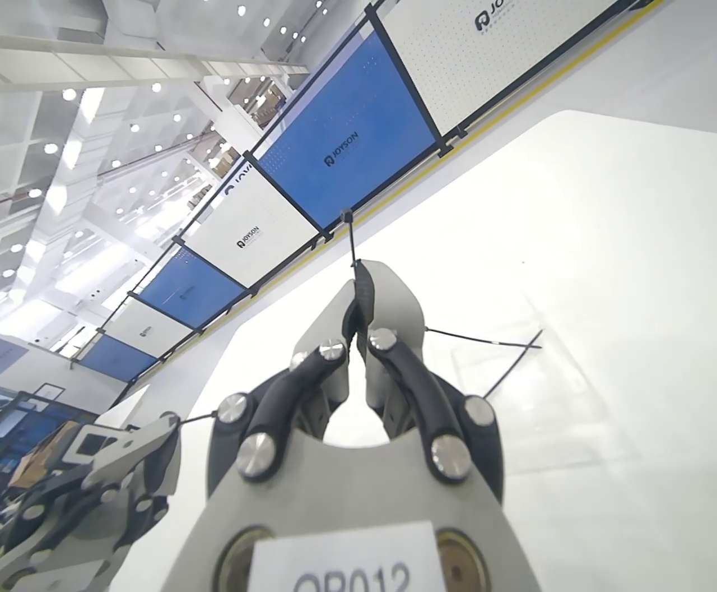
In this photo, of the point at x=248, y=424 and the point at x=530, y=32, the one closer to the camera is the point at x=248, y=424.
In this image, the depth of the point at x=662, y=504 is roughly 13 centimeters.
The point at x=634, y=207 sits 25 centimeters from the camera.
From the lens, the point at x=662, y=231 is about 22 centimeters away.
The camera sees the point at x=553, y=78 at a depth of 138 centimeters.
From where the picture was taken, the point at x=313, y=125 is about 161 centimeters away.
